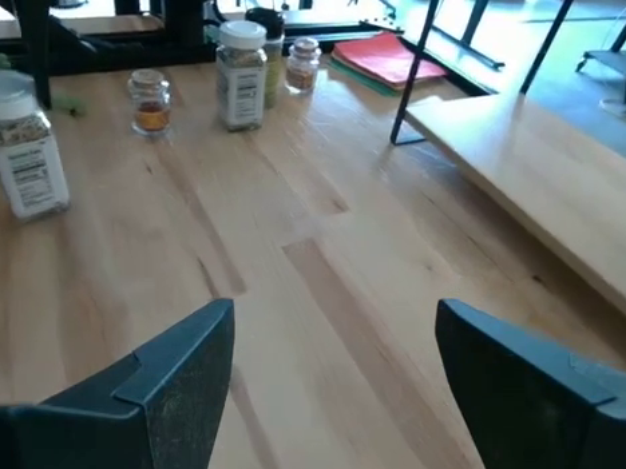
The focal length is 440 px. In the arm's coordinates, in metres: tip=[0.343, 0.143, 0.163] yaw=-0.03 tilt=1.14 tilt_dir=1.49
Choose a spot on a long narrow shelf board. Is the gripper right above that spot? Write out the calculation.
Long narrow shelf board: pixel (623, 227)
Spot straight below the gripper: below the image
Gap right in the image ≈ 0.299 m
Gap up in the image ≈ 0.218 m
Image right, in the arm's axes = (cos(yaw), sin(yaw)) = (cos(-0.03), sin(-0.03)) = (1.000, -0.030)
Image up, in the arm's axes = (-sin(yaw), cos(yaw)) = (0.030, 1.000)
Move = gap right × image right + gap up × image up = 0.299 × (1.000, -0.030) + 0.218 × (0.030, 1.000) = (0.306, 0.209) m
New position = tip + move = (0.343, 0.143) + (0.306, 0.209) = (0.649, 0.352) m
Distance to move = √(0.306² + 0.209²) = 0.371 m
Lined up (within 0.02 m)? 0.371 ≥ 0.02, so no
